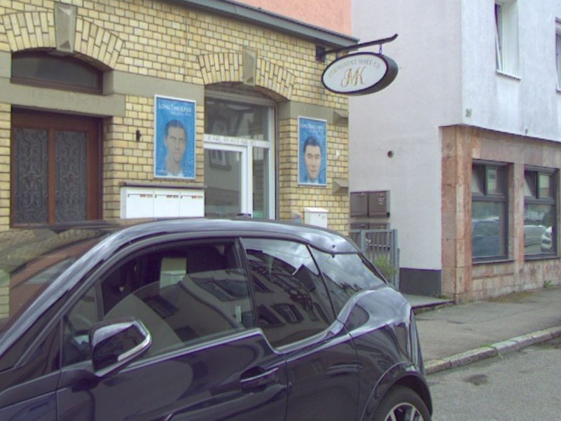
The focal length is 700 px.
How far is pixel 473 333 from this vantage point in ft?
31.0

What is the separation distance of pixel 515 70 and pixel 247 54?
22.9 ft

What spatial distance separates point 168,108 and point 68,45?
1396 mm

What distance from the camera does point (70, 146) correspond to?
701 cm

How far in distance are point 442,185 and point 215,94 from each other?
18.1 ft

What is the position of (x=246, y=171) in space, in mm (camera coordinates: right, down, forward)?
(-532, -560, 10612)

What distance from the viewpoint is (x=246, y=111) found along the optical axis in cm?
1068

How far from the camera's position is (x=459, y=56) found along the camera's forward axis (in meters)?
12.4

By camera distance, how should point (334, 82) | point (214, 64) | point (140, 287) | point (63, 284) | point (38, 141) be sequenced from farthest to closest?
point (334, 82)
point (214, 64)
point (38, 141)
point (140, 287)
point (63, 284)

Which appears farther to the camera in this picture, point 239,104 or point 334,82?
point 239,104

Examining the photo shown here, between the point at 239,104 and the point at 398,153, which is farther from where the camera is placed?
the point at 398,153

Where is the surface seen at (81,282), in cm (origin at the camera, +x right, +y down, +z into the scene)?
(-115, 40, 390)

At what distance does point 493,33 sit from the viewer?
13.2m

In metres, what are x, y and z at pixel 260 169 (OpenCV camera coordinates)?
(-0.32, -0.58, 10.33)

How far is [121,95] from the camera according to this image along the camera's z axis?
708 cm

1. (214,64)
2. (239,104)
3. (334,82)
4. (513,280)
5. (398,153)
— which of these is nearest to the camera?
(214,64)

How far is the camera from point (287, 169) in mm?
9254

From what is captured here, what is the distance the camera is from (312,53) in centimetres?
954

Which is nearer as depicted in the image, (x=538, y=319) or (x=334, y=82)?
(x=334, y=82)

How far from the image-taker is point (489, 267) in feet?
43.3

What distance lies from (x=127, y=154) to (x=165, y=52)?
1.22 metres

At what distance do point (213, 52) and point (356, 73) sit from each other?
212cm

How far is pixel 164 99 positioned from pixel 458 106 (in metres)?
6.41
